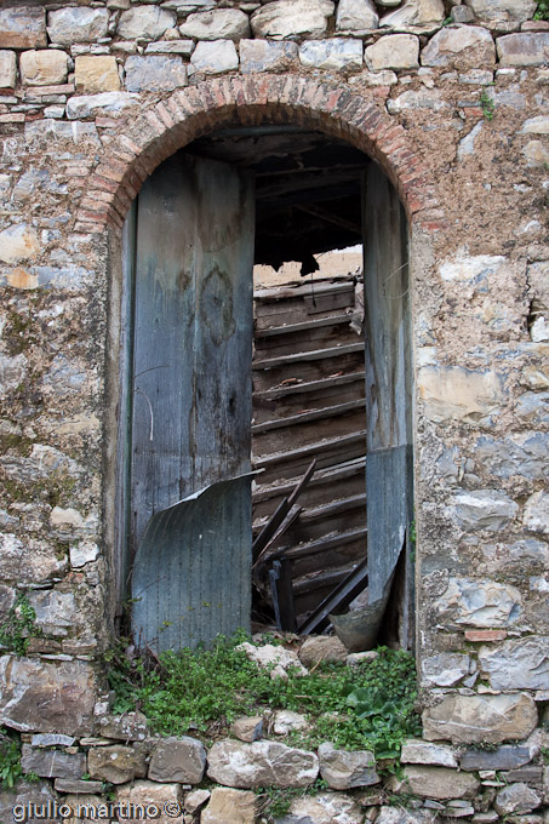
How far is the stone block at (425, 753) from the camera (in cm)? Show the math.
Edge pixels: (401, 750), (457, 755)
Actual span ≈ 25.8 cm
Span in the image = √((457 − 401)² + (755 − 750)²) = 56 px
Focal length ≈ 810 px
Depth = focal length × actual span ÷ span in the image = 810 × 25.8 ÷ 56 = 373.2 cm
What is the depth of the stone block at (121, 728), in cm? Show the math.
Edge pixels: (99, 729), (147, 726)
Actual span ≈ 23.1 cm
Span in the image = √((147 − 99)² + (729 − 726)²) = 48 px
Depth = focal length × actual span ÷ span in the image = 810 × 23.1 ÷ 48 = 389.8 cm
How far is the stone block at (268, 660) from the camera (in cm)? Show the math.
Edge pixels: (236, 647), (307, 674)
Actual span ≈ 41.4 cm
Span in the image = √((307 − 236)² + (674 − 647)²) = 76 px
Depth = focal length × actual span ÷ span in the image = 810 × 41.4 ÷ 76 = 441.2 cm
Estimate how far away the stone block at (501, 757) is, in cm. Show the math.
Edge pixels: (460, 759), (533, 757)
Actual span ≈ 33.5 cm
Span in the image = √((533 − 460)² + (759 − 757)²) = 73 px
Depth = focal length × actual span ÷ span in the image = 810 × 33.5 ÷ 73 = 371.7 cm
